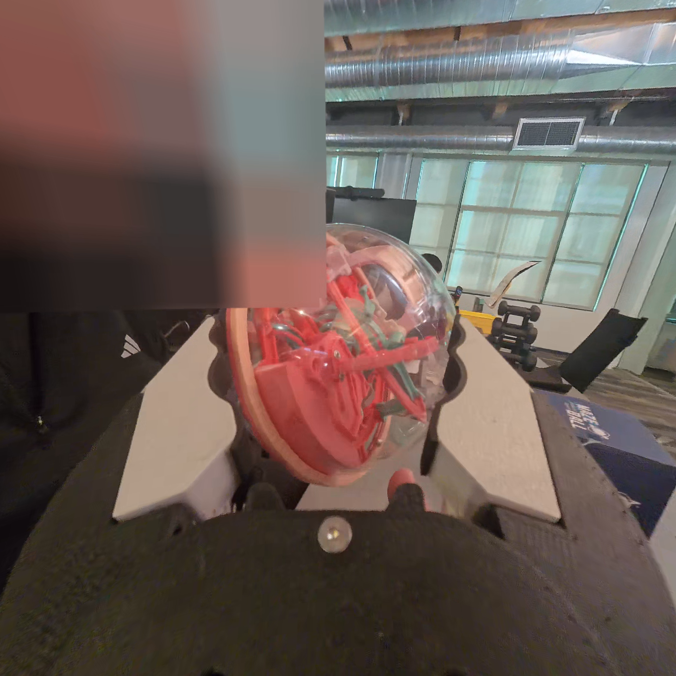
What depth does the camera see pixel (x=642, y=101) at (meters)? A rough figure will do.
The distance from the camera to pixel (x=642, y=101) is 3.27 meters.
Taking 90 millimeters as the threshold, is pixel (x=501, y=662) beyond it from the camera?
no
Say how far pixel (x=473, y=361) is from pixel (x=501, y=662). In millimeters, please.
As the crow flies, pixel (x=473, y=361) to pixel (x=501, y=662) is 73 millimeters.
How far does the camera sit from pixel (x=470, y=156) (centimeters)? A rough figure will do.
The range from the camera to pixel (x=470, y=156) is 442 centimeters.
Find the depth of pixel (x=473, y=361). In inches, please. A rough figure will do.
The range from the camera to pixel (x=473, y=361) is 4 inches.
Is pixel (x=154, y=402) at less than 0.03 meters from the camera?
no
